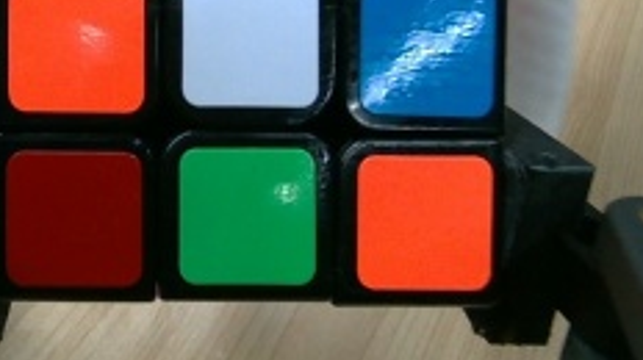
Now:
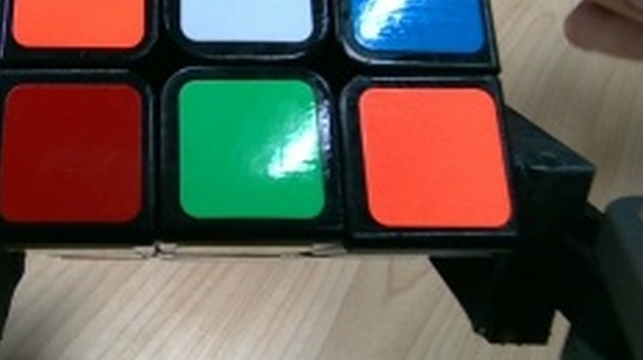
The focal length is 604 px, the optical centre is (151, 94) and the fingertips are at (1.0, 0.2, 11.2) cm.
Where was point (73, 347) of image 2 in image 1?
[29, 316]
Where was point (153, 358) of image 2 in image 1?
[115, 326]
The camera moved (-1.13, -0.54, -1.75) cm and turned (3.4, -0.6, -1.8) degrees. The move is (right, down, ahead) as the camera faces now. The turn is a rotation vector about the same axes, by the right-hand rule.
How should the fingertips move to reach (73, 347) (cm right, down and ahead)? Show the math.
Match in image 1: (29, 316)
Lens distortion: small
Corrected for the turn = (29, 316) rotated by (-3.4, 0.6, 1.8) degrees = (25, 353)
Disparity in x = 25 - 73 = -48 px
Pixels from centre = 25 - 151 = -126 px
Depth = (focal length * move right - pixels from centre * move ahead) / disparity = (604 * (-1.13) - (-126) * (-1.75)) / (-48) = (-682.52 - 220.5) / (-48) = -903.02 / (-48) = 18.8 cm
Right of the camera = (x - centre x) * depth / focal length = (73 - 151) * 18.8 / 604 = -2.4 cm
Down from the camera = (y - centre y) * depth / focal length = (347 - 94) * 18.8 / 604 = 7.9 cm
From the fingertips = (right, down, depth) - fingertips = (-2.4, 7.9, 18.8) - (1.0, 0.2, 11.2) = (-3.4, 7.7, 7.6) cm
If I closed now, would that point be between the fingertips? no
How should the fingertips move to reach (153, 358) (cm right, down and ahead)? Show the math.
Match in image 1: (115, 326)
Lens distortion: small
Corrected for the turn = (115, 326) rotated by (-3.4, 0.6, 1.8) degrees = (113, 367)
Disparity in x = 113 - 153 = -40 px
Pixels from centre = 113 - 151 = -38 px
Depth = (focal length * move right - pixels from centre * move ahead) / disparity = (604 * (-1.13) - (-38) * (-1.75)) / (-40) = (-682.52 - 66.5) / (-40) = -749.02 / (-40) = 18.7 cm
Right of the camera = (x - centre x) * depth / focal length = (153 - 151) * 18.7 / 604 = 0.1 cm
Down from the camera = (y - centre y) * depth / focal length = (358 - 94) * 18.7 / 604 = 8.2 cm
From the fingertips = (right, down, depth) - fingertips = (0.1, 8.2, 18.7) - (1.0, 0.2, 11.2) = (-0.9, 8.0, 7.5) cm
If I closed now, would that point be between the fingertips? no
